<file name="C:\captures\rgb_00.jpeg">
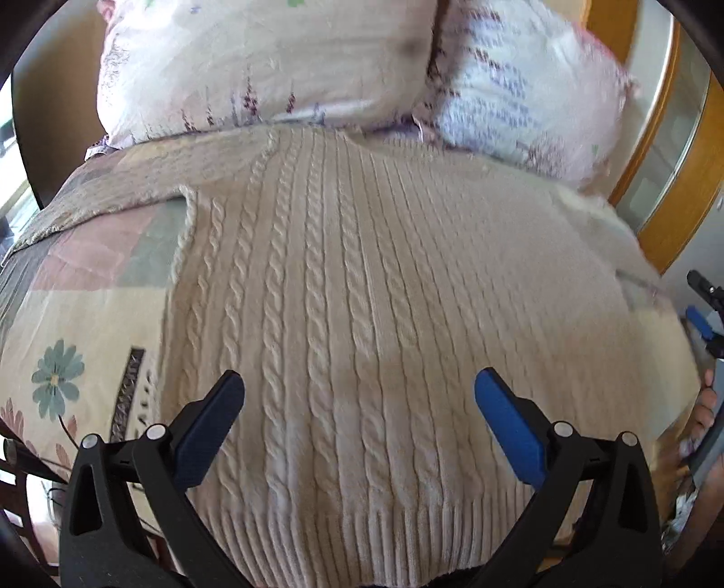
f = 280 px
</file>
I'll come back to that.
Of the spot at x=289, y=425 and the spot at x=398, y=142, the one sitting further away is the spot at x=398, y=142.
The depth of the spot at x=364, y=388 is 0.14 metres.
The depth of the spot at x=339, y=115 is 0.33 metres.
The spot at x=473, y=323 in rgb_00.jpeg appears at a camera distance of 0.18 metres.
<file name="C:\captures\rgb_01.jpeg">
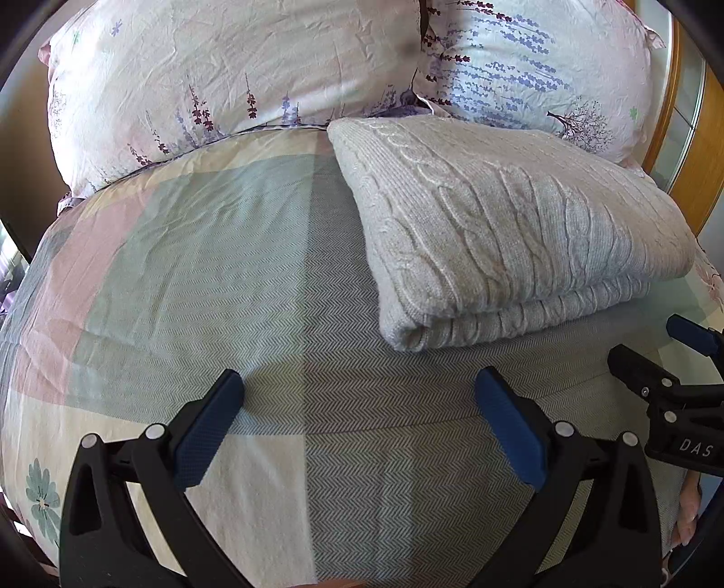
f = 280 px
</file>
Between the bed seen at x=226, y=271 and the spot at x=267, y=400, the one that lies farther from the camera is the bed seen at x=226, y=271.
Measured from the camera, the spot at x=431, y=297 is 0.09 metres away.
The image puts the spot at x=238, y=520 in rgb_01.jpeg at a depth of 0.07 metres.
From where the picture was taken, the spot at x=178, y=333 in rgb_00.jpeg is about 0.13 metres away.
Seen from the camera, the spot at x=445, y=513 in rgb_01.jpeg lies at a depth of 0.07 metres.
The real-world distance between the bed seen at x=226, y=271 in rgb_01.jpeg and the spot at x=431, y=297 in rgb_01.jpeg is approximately 0.11 metres.
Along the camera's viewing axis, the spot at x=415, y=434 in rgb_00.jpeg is 0.13 metres out.
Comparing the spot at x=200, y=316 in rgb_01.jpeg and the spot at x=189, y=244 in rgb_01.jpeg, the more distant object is the spot at x=189, y=244 in rgb_01.jpeg.
